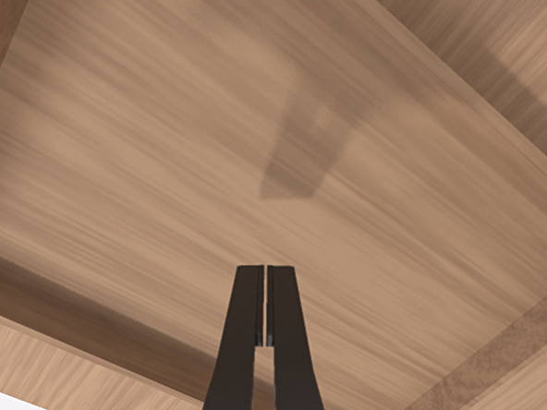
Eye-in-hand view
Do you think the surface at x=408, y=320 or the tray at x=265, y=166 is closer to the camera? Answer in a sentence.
Comparing the surface at x=408, y=320 with the tray at x=265, y=166, the nearer to the camera is the tray at x=265, y=166.

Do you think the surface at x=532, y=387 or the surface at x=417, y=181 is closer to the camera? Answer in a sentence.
Comparing the surface at x=532, y=387 with the surface at x=417, y=181, the nearer to the camera is the surface at x=417, y=181.

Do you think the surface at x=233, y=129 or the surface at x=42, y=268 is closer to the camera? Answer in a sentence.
Comparing the surface at x=233, y=129 with the surface at x=42, y=268, the nearer to the camera is the surface at x=233, y=129.

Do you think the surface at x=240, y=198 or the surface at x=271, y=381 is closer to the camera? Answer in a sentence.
Comparing the surface at x=240, y=198 with the surface at x=271, y=381, the nearer to the camera is the surface at x=240, y=198.

